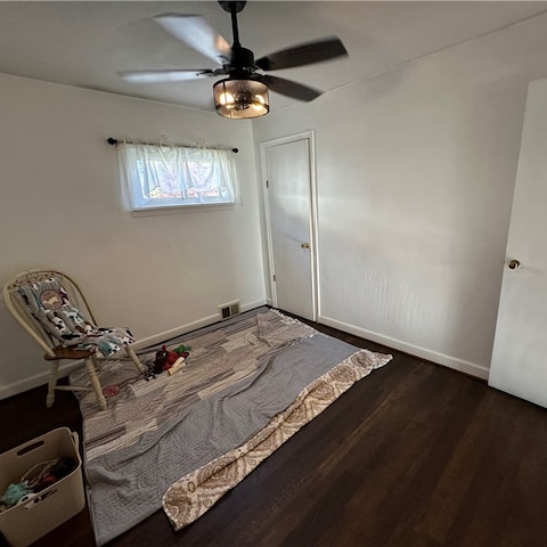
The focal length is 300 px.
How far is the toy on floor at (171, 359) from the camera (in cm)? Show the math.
Opposite edges: (153, 371), (190, 347)
Physical size ≈ 37.7 cm
Size in pixels = sqrt((190 - 153)^2 + (371 - 347)^2) = 44 px
Depth = focal length * physical size / size in pixels = 300 * 37.7 / 44 = 257.0 cm
